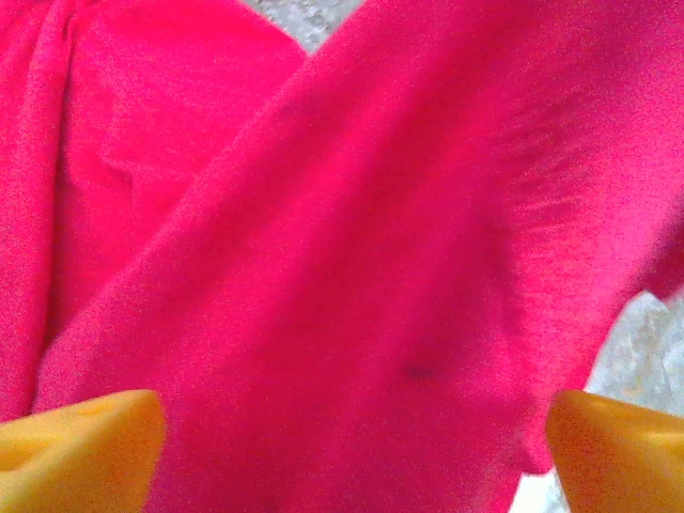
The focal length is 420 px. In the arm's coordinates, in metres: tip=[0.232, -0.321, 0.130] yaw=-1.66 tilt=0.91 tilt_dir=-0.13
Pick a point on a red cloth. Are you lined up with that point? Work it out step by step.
Red cloth: at (215, 243)
Where the gripper would land if lowered vertically: (342, 436)
Gap right in the picture ≈ -0.055 m
Gap up in the picture ≈ 0.074 m
Picture right, in the arm's axes = (cos(yaw), sin(yaw)) = (cos(-1.66), sin(-1.66)) = (-0.089, -0.996)
Picture up, in the arm's axes = (-sin(yaw), cos(yaw)) = (0.996, -0.089)
Move = gap right · picture right + gap up · picture up = -0.055 · (-0.089, -0.996) + 0.074 · (0.996, -0.089) = (0.079, 0.048) m
New position = tip + move = (0.232, -0.321) + (0.079, 0.048) = (0.311, -0.273) m
Length of the move = √(0.079² + 0.048²) = 0.092 m
Lined up (within 0.02 m)? 0.092 ≥ 0.02, so no
